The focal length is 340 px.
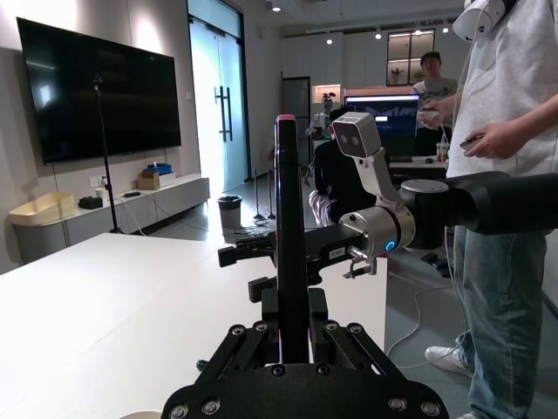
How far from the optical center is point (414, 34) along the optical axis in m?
5.883

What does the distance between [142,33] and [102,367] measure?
3702 mm

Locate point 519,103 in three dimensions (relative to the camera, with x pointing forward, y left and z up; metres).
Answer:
(0.794, -0.562, 0.257)

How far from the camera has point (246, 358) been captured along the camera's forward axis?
5.55 inches

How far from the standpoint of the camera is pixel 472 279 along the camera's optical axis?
0.954 metres

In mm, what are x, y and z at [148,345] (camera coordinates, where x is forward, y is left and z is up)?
(598, 229, -231)

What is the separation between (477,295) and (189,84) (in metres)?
4.066

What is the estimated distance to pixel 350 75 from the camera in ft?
20.207

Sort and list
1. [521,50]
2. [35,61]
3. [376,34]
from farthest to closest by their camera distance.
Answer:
1. [376,34]
2. [35,61]
3. [521,50]

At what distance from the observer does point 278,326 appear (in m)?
0.163

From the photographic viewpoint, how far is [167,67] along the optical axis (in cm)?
364.7

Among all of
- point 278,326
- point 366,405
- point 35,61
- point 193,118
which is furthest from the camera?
point 193,118

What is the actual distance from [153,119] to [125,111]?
371 millimetres

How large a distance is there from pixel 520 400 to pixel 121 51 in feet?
11.837

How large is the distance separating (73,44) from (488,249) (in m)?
3.150

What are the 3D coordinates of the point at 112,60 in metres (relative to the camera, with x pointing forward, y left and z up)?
(3.011, 1.472, 1.353)

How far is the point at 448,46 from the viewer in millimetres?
5810

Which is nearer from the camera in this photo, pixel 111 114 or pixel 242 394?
pixel 242 394

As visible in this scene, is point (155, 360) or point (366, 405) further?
point (155, 360)

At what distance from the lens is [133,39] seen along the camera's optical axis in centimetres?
332.6

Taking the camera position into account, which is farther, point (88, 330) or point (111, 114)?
point (111, 114)

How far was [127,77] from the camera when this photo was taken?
10.417 ft

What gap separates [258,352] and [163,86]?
393.7 cm
